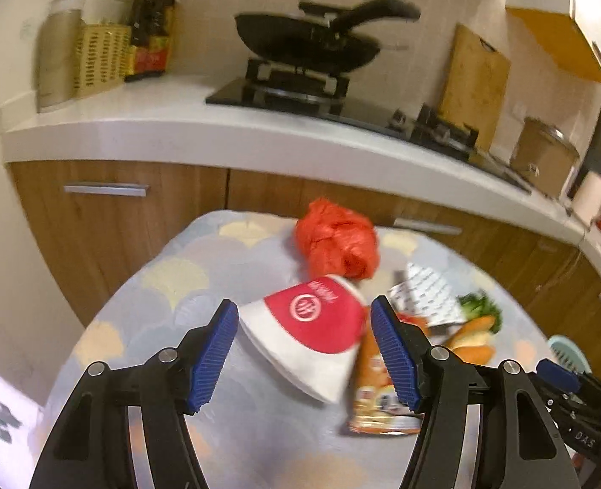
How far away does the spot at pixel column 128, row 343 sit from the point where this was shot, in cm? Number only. 16
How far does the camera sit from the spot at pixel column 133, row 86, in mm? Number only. 382
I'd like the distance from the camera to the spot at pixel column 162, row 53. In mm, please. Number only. 499
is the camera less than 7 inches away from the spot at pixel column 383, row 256 No.
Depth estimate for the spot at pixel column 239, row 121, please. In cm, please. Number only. 25
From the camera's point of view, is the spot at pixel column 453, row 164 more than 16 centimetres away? Yes.
